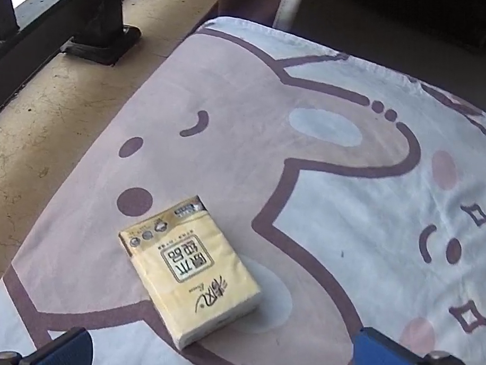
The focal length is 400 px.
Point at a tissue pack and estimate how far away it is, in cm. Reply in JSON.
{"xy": [190, 277], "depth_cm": 21.3}
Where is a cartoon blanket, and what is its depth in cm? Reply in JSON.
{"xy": [463, 181], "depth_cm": 30.9}
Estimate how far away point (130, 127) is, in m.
0.30
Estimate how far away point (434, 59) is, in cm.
75.1
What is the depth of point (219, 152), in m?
0.29
